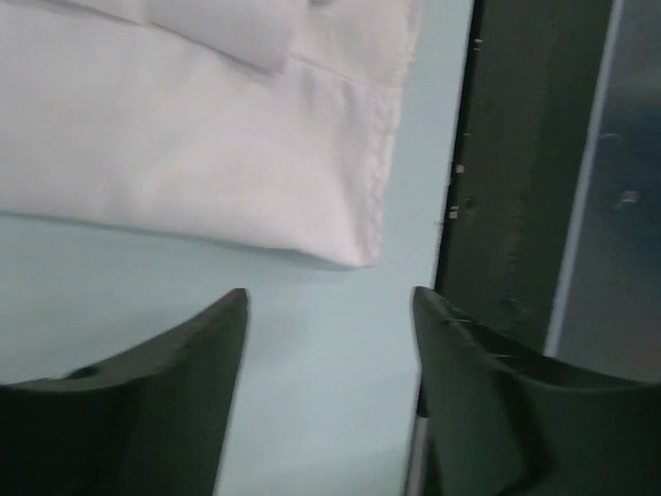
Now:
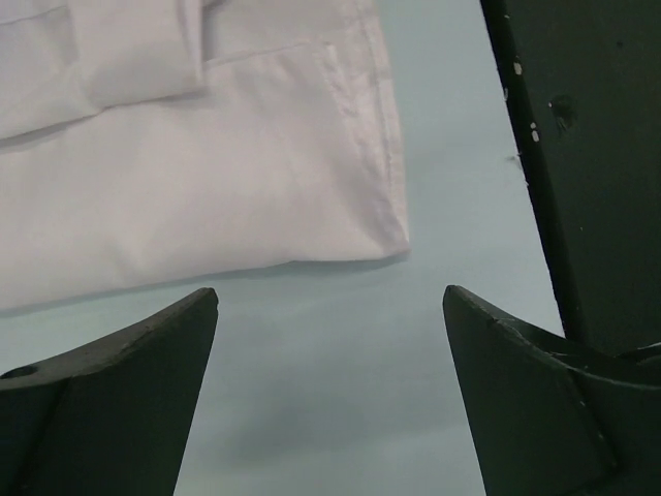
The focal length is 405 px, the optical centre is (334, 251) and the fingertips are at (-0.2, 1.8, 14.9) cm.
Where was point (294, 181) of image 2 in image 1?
[313, 184]
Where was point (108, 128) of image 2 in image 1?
[155, 48]
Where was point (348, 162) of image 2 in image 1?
[359, 188]
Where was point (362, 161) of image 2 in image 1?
[370, 192]
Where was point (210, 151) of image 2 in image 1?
[252, 125]
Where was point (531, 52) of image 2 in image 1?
[469, 162]
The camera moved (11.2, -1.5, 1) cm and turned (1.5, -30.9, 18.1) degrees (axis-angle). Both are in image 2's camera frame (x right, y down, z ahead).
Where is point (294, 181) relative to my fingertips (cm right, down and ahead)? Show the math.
In image 1: (313, 184)
Lens distortion: small
Without the rotation = (313, 184) rotated by (-1.5, 30.9, -18.1) degrees = (522, 161)
Parallax in x = 522 - 294 = 228 px
Pixels from centre = 522 - 334 = 188 px
Depth = (focal length * move right - pixels from centre * move ahead) / parallax = (405 * 11.2 - 188 * 1) / 228 = (4536 - 188) / 228 = 4348 / 228 = 19.1 cm
Right of the camera = (x - centre x) * depth / focal length = (294 - 334) * 19.1 / 405 = -1.9 cm
Down from the camera = (y - centre y) * depth / focal length = (181 - 251) * 19.1 / 405 = -3.3 cm
From the fingertips = (right, down, depth) - fingertips = (-1.9, -3.3, 19.1) - (-0.2, 1.8, 14.9) = (-1.7, -5.1, 4.2) cm
Between the fingers? no
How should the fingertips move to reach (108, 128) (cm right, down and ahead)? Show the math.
In image 1: (155, 48)
Lens distortion: small
Without the rotation = (155, 48) rotated by (-1.5, 30.9, -18.1) degrees = (336, 108)
Parallax in x = 336 - 108 = 228 px
Pixels from centre = 336 - 334 = 2 px
Depth = (focal length * move right - pixels from centre * move ahead) / parallax = (405 * 11.2 - 2 * 1) / 228 = (4536 - 2) / 228 = 4534 / 228 = 19.9 cm
Right of the camera = (x - centre x) * depth / focal length = (108 - 334) * 19.9 / 405 = -11.1 cm
Down from the camera = (y - centre y) * depth / focal length = (128 - 251) * 19.9 / 405 = -6.0 cm
From the fingertips = (right, down, depth) - fingertips = (-11.1, -6.0, 19.9) - (-0.2, 1.8, 14.9) = (-10.9, -7.8, 5.0) cm
Between the fingers? no
